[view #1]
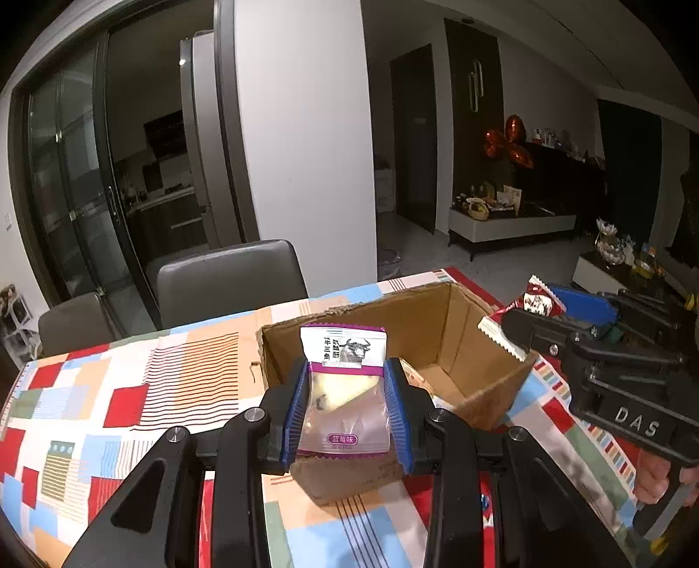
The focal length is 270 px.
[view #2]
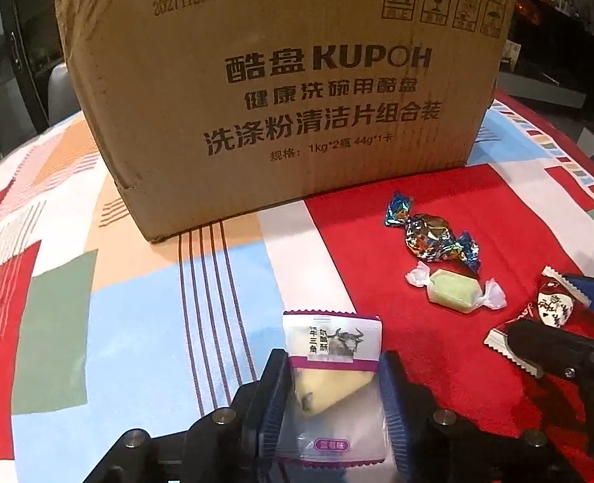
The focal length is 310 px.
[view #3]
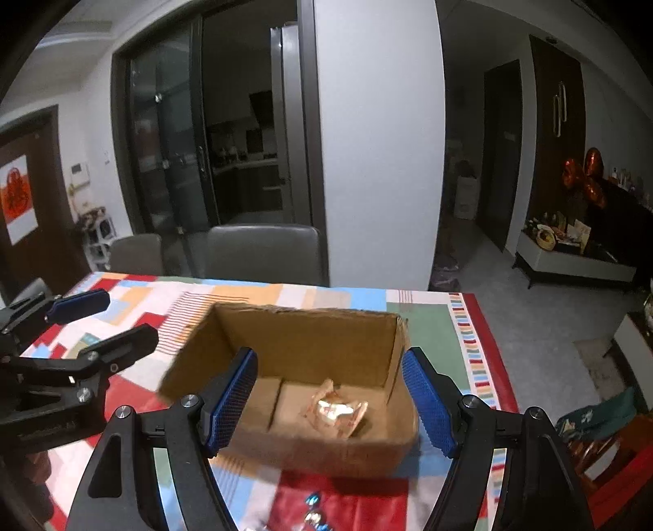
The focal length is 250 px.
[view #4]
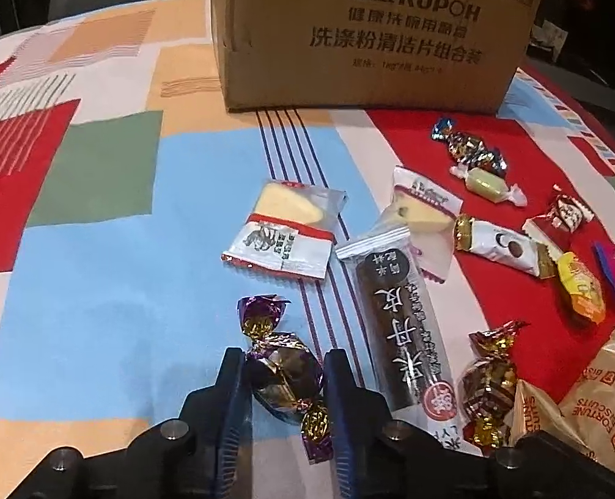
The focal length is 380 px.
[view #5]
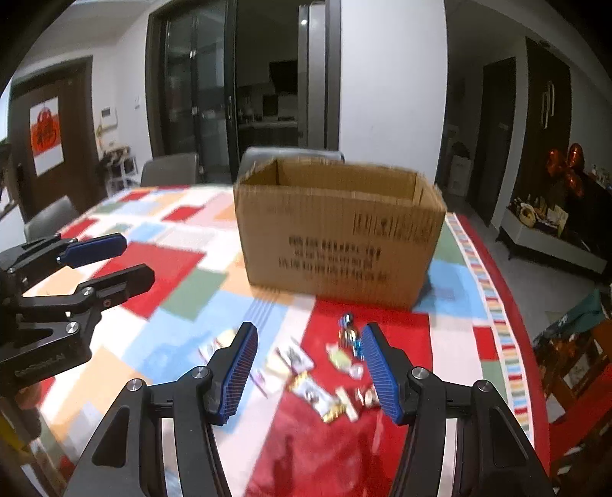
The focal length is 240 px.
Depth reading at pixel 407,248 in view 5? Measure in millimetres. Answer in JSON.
{"estimate_mm": 238}
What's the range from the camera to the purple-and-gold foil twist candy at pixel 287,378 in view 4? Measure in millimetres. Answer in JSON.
{"estimate_mm": 110}
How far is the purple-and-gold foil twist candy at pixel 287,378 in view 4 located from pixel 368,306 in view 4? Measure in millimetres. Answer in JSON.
{"estimate_mm": 46}
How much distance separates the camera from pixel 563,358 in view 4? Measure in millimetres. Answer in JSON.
{"estimate_mm": 146}
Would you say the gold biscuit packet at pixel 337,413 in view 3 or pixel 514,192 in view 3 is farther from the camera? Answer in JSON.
{"estimate": "pixel 514,192 in view 3"}
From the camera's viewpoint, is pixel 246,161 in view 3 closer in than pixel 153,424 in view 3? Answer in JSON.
{"estimate": false}
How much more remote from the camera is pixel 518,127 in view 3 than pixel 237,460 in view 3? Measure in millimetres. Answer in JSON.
{"estimate_mm": 1340}
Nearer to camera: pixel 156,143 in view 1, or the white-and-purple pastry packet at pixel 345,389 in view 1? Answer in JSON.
{"estimate": "white-and-purple pastry packet at pixel 345,389 in view 1"}
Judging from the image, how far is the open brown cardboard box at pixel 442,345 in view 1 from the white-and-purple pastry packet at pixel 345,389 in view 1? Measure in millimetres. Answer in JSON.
{"estimate_mm": 283}
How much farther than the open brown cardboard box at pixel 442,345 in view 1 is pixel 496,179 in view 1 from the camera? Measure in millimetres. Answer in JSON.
{"estimate_mm": 1854}
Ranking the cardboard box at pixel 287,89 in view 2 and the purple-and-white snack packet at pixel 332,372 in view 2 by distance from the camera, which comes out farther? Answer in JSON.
{"estimate": "cardboard box"}
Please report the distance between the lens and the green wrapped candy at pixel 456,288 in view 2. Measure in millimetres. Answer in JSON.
{"estimate_mm": 132}
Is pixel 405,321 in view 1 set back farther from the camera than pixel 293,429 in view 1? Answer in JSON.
{"estimate": true}
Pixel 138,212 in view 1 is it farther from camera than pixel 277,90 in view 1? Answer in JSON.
{"estimate": true}
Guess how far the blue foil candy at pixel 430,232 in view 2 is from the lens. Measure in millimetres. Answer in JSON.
{"estimate_mm": 148}
